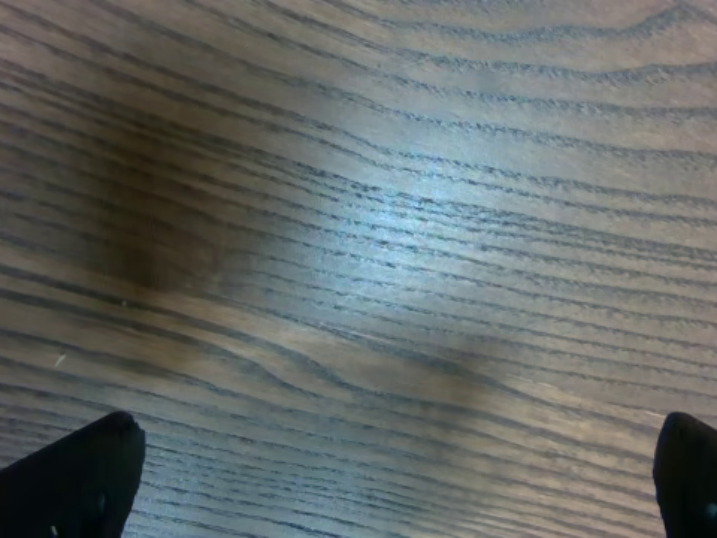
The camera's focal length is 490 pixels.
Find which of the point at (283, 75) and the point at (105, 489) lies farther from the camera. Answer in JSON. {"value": "point at (283, 75)"}
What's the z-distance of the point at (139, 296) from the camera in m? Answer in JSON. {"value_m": 0.126}
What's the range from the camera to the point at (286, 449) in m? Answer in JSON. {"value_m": 0.136}
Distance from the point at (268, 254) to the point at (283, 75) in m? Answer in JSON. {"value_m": 0.046}
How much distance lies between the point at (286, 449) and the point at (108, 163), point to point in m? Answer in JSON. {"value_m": 0.087}
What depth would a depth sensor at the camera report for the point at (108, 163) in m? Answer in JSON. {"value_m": 0.121}
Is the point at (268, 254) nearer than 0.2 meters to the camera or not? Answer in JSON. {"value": true}
